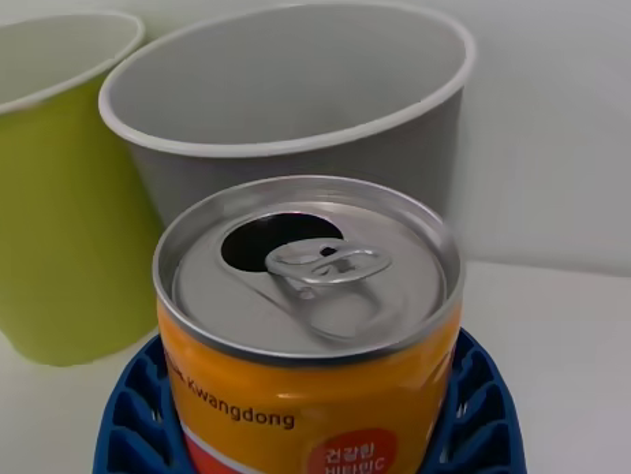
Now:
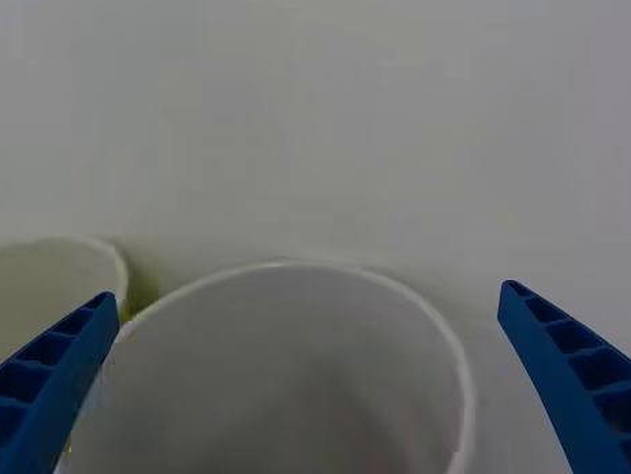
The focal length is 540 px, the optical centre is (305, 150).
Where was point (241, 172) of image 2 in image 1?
out of view
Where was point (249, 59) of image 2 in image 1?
out of view
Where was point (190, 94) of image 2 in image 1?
out of view
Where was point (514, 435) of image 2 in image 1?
[493, 163]
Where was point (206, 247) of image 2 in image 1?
[213, 8]
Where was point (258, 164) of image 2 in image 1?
out of view
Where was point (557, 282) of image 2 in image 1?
out of view
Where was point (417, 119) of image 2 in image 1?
out of view
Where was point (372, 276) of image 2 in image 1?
[370, 7]
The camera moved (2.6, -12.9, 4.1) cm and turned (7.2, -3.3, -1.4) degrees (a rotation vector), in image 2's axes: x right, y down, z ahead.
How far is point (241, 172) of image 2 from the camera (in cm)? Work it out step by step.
Same point in image 1: out of view, so can't triangulate
Estimated depth: about 35.2 cm
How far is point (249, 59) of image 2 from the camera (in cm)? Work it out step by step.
Same point in image 1: out of view, so can't triangulate
Estimated depth: about 31.7 cm
